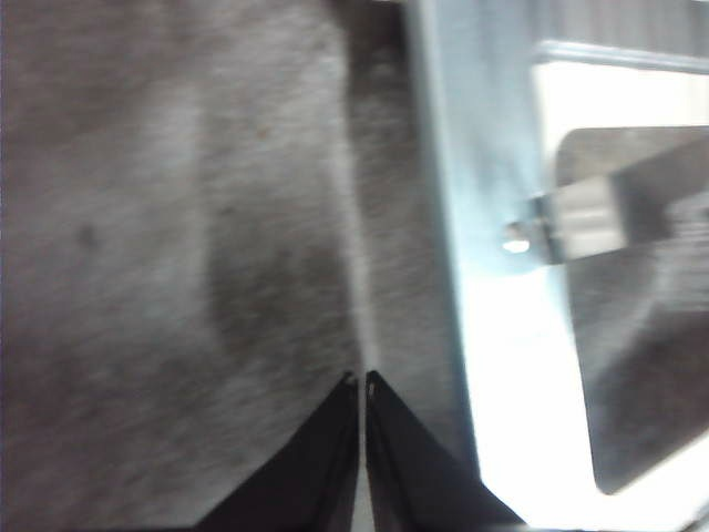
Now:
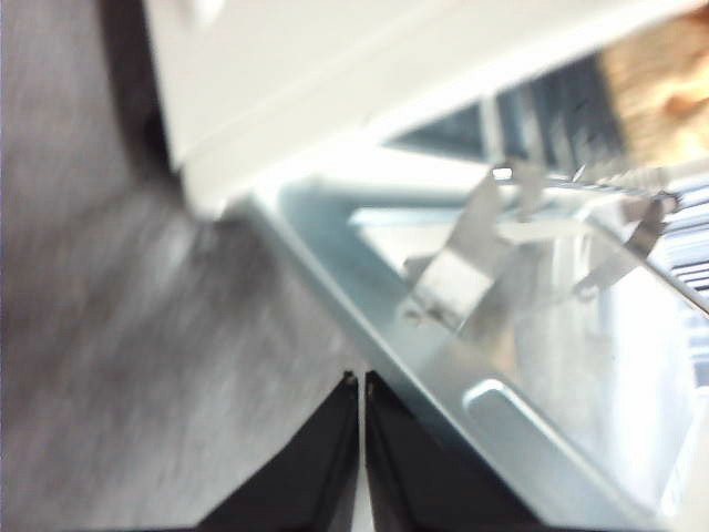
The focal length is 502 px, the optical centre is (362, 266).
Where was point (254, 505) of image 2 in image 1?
on the gripper
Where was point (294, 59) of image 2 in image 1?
out of view
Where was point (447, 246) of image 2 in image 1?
moved
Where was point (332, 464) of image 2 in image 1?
on the gripper
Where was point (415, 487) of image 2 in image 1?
on the gripper
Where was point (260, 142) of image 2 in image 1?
out of view
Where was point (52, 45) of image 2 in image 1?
out of view
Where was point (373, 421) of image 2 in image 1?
on the gripper
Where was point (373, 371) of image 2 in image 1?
on the gripper
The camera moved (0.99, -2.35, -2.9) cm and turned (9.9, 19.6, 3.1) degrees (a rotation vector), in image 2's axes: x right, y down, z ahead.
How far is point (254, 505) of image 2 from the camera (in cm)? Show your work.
Match in image 1: it moves with the camera, so can't triangulate
Depth ≈ 7.0 cm
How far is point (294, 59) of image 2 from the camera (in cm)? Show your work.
Match in image 1: out of view, so can't triangulate
Depth ≈ 9.3 cm
